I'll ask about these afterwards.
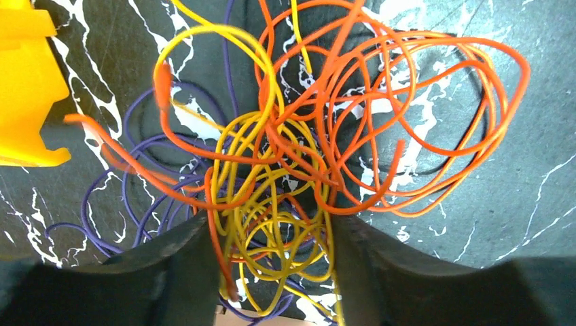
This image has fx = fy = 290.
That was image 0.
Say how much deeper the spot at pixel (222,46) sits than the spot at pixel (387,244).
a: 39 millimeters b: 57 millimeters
a
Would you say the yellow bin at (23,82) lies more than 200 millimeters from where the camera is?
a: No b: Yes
a
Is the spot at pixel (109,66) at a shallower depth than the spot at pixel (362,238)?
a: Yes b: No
b
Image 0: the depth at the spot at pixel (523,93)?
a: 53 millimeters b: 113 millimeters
b
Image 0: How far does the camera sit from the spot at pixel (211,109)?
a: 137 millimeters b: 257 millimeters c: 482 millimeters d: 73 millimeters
a
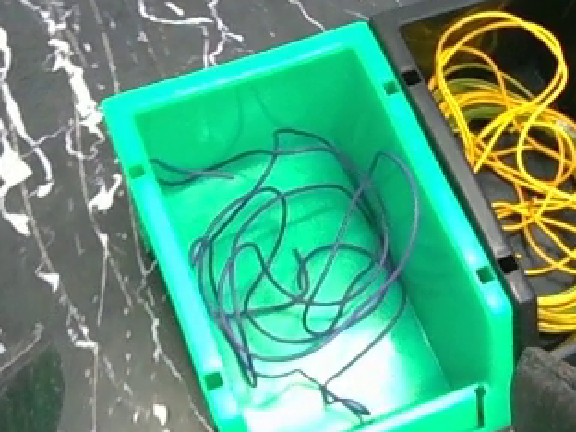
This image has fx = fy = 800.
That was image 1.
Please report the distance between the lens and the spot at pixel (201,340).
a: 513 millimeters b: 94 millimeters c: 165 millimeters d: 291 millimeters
d
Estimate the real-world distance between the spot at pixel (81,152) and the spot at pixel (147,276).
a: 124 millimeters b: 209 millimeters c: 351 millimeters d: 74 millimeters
d
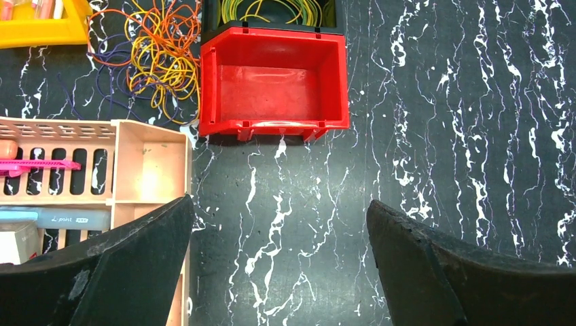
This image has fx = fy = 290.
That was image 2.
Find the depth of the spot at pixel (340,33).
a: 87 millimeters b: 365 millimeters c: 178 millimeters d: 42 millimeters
b
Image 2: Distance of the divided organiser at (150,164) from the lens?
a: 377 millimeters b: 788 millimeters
a
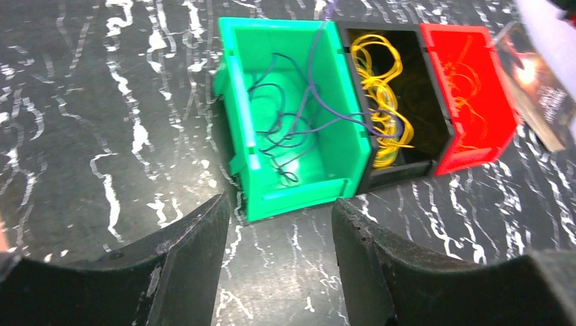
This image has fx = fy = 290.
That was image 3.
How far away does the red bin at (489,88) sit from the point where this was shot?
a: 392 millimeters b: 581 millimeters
a
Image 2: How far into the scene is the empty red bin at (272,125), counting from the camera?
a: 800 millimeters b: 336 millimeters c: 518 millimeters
b
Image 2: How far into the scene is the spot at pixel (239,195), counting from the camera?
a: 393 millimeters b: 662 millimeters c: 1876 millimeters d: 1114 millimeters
a
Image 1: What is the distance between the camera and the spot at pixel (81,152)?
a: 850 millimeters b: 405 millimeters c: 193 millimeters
b
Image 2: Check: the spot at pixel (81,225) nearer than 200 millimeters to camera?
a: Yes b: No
b
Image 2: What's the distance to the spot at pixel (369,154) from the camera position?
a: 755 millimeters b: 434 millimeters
b
